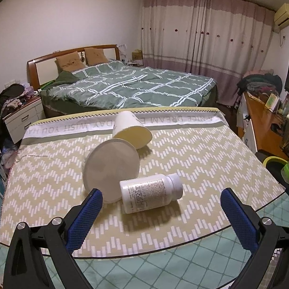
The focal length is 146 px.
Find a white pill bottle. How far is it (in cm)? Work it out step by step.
Position in the image: (151, 192)
Edges: (149, 176), (155, 208)
Span in pixels = √((155 - 149)² + (208 - 176)²) = 33 px
Actual span ≈ 4.5 cm
Distance from the camera = focal length · actual span / span in pixels = 146 · 4.5 / 33 = 19.9 cm
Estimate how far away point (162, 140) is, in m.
0.343
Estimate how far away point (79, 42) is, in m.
1.682
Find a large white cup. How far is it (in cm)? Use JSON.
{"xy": [111, 168], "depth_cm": 19.1}
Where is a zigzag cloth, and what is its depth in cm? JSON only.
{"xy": [208, 160], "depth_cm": 30.3}
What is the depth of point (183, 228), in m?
0.184
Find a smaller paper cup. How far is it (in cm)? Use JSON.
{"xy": [131, 133], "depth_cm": 27.7}
